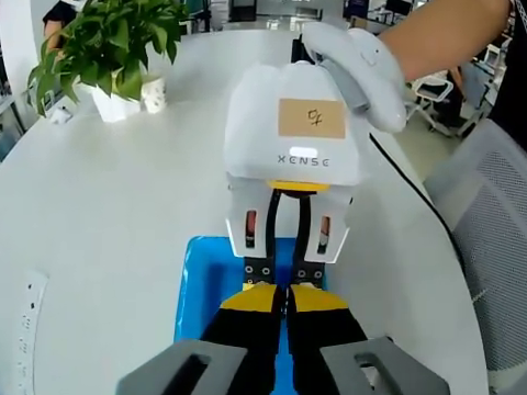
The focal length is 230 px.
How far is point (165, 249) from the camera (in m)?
0.239
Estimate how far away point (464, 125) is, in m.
1.855
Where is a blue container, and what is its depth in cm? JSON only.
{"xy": [213, 273], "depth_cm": 22.0}
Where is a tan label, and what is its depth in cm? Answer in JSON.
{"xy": [313, 119], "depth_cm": 8.4}
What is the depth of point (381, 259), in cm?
24.6
